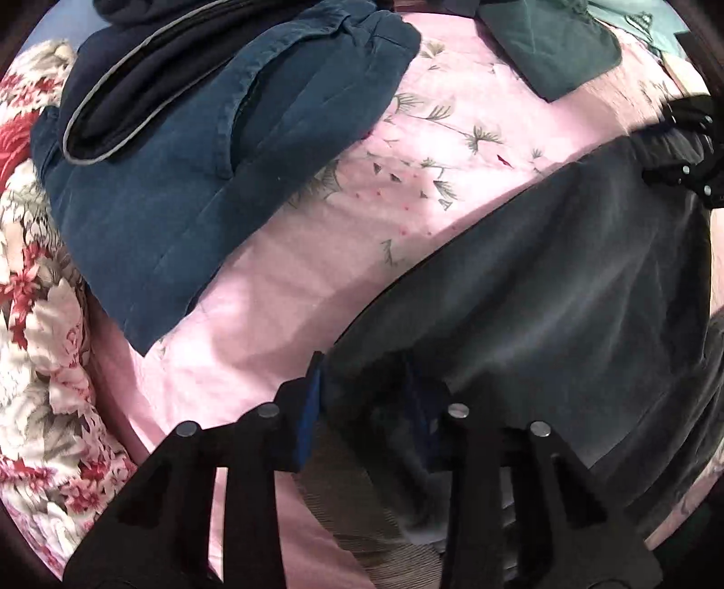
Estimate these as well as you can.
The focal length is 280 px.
How far is it from the surface at x=390, y=398 over to the surface at x=303, y=364?
3.6 centimetres
Give me the range from the camera to the surface at x=303, y=364.
10.5 centimetres
Estimate how far the surface at x=537, y=82 lies from the surface at x=424, y=108 in the physical scene.
9.4 centimetres
What's the z-distance of the surface at x=528, y=78 from the camera?
11.8 centimetres
What's the camera's distance to the surface at x=424, y=108?
11.6 centimetres
How far does the surface at x=390, y=398 lie from the point of view of this shot?
9.7 centimetres
